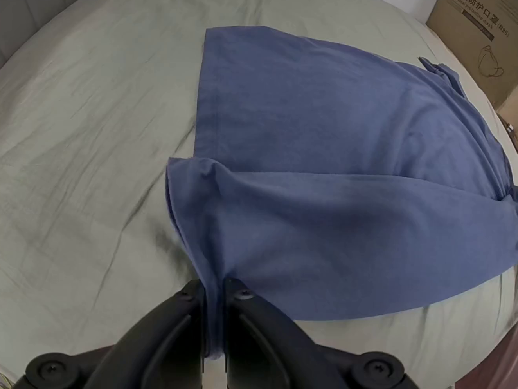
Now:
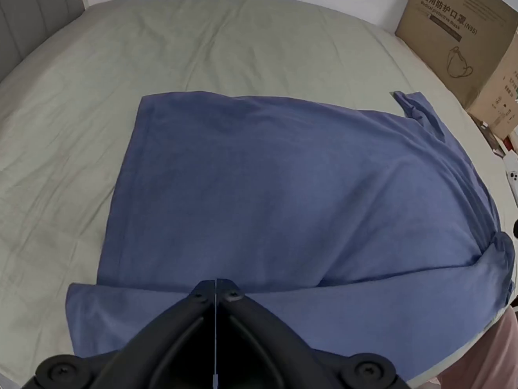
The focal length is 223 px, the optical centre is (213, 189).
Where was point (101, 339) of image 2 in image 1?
hidden
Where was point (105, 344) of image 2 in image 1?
hidden
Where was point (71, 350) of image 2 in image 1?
hidden
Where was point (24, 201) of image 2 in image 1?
[45, 182]
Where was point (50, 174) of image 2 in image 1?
[78, 148]
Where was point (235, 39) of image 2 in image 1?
[282, 11]
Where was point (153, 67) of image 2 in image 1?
[198, 32]
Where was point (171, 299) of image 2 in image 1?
hidden
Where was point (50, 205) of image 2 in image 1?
[79, 187]
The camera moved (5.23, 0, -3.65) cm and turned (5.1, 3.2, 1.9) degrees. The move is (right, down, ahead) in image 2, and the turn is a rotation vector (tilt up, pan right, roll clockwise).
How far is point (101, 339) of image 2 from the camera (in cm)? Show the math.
In image 1: hidden, so can't triangulate
Estimated depth ≈ 13.1 cm
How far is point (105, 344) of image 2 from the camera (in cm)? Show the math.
In image 1: hidden, so can't triangulate
Estimated depth ≈ 13.0 cm
